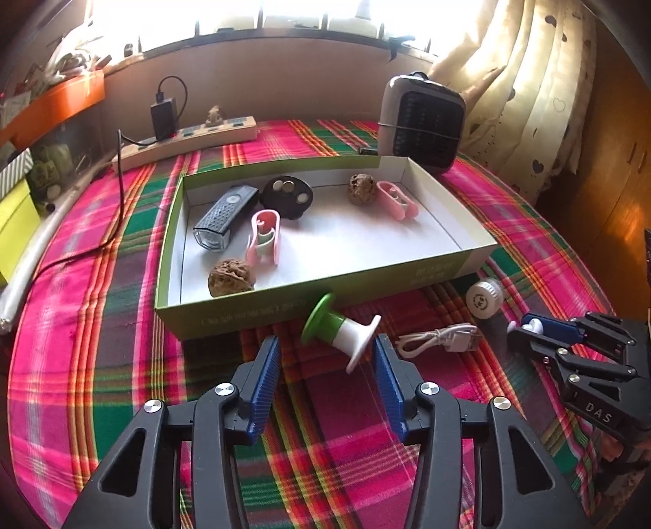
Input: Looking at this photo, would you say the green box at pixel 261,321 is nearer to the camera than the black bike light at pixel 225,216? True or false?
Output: True
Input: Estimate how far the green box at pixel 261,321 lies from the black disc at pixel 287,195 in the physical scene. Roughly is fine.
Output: 11 cm
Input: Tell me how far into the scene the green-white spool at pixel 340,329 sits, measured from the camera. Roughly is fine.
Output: 12 cm
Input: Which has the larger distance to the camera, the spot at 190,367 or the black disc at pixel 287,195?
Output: The black disc at pixel 287,195
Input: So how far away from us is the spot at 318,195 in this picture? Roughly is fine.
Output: 24 cm
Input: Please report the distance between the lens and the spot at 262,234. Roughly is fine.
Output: 17 cm
